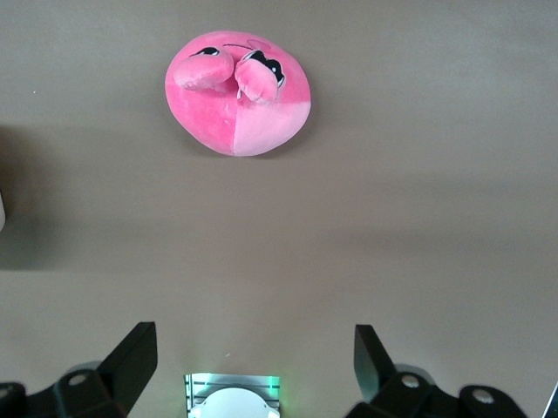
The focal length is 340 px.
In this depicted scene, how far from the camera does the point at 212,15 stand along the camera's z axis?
0.473 m

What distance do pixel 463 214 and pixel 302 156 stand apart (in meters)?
0.295

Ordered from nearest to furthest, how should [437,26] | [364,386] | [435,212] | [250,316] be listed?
[364,386], [437,26], [435,212], [250,316]

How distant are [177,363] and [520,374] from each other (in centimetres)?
70.5

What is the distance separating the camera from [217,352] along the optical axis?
0.673m

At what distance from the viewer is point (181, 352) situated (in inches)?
26.52

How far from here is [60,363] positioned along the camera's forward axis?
0.684 metres

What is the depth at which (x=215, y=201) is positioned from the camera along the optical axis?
0.568 m

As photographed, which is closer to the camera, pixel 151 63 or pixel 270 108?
pixel 270 108

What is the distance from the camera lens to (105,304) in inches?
25.07

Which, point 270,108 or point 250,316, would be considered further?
point 250,316

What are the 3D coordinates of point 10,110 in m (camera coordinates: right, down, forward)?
(-0.420, -0.155, 0.518)

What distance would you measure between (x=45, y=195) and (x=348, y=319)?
58.2 centimetres

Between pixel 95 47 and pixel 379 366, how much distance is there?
56.3 centimetres

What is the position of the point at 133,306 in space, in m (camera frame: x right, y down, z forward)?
(-0.281, 0.184, 0.639)

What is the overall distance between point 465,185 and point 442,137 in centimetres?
9.4

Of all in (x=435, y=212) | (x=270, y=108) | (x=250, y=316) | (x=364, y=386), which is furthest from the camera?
(x=250, y=316)

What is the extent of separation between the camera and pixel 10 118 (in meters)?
0.522

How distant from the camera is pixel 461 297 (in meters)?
0.629

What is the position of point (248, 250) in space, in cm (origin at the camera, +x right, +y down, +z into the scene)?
(-5.7, 7.1, 59.8)

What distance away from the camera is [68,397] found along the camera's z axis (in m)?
0.098

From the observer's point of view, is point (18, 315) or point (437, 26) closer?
point (437, 26)

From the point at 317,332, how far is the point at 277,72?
49.7cm
